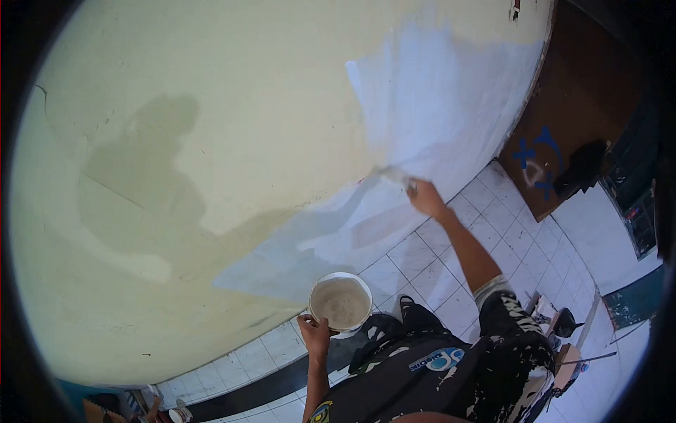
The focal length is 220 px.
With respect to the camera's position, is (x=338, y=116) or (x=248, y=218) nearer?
(x=338, y=116)

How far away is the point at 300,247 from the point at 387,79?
0.555 meters

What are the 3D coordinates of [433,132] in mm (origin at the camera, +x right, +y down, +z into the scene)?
(316, -274, 677)

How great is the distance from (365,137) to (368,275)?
50.42 inches

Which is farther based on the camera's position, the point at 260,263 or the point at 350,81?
the point at 260,263

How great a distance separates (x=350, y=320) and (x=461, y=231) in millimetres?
489

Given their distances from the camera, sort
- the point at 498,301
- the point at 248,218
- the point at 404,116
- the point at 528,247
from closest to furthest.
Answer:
the point at 498,301 < the point at 248,218 < the point at 404,116 < the point at 528,247

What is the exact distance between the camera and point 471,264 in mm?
403

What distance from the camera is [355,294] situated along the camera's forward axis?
0.755 meters

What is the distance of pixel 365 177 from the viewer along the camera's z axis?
24.70 inches

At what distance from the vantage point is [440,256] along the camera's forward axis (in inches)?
60.30

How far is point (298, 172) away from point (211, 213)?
0.202m

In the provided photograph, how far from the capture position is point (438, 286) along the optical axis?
1.458m

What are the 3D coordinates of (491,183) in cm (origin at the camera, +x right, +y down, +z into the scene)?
(150.0, -26.9, 179.2)

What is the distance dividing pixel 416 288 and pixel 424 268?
0.170 m

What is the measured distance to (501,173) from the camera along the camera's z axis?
1.883m

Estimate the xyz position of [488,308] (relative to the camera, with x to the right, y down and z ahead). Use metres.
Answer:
(0.265, 0.177, 0.297)

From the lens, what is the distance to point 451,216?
0.464 metres

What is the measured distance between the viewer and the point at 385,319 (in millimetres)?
1299

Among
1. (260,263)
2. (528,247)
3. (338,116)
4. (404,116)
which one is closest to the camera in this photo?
(338,116)

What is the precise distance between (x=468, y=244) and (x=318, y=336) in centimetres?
41.6

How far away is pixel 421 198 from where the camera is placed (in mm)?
504
